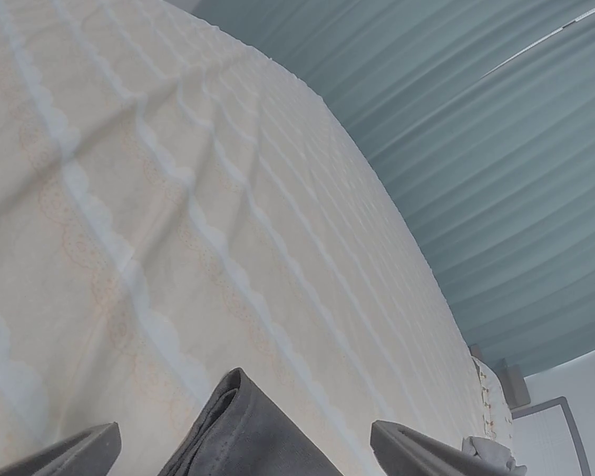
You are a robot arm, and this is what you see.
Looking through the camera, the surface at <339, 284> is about 32.1 centimeters away.
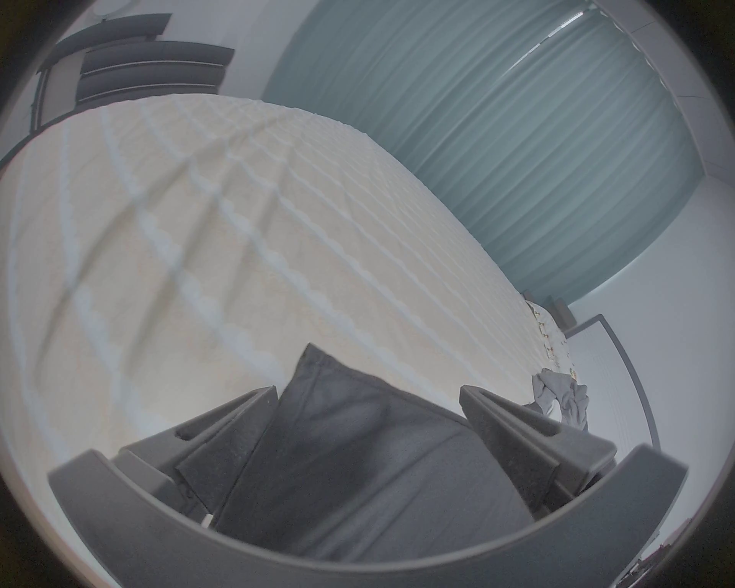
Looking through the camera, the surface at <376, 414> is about 14.6 centimeters away.
